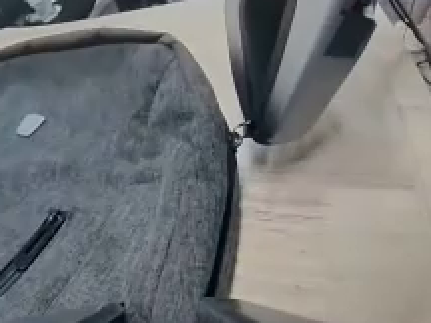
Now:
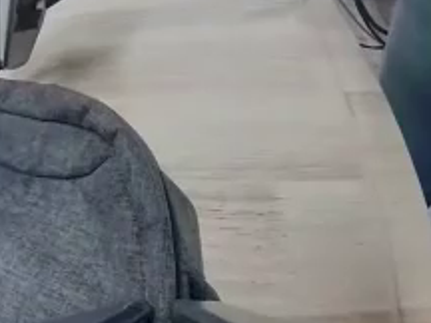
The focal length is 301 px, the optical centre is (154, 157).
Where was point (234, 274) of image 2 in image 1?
[276, 276]
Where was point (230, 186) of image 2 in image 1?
[280, 189]
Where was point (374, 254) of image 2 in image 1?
[423, 267]
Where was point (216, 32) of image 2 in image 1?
hidden
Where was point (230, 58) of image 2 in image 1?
hidden
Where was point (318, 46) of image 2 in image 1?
[372, 61]
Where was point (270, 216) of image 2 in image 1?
[318, 221]
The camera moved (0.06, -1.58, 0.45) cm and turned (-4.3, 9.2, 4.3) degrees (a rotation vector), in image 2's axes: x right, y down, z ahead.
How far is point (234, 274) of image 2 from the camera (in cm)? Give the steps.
Same point in image 1: (276, 276)
Lens distortion: too large to triangulate
Depth by eye ≈ 15.0 cm
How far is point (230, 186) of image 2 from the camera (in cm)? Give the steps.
Same point in image 1: (280, 189)
Lens distortion: too large to triangulate
Depth by eye ≈ 17.9 cm
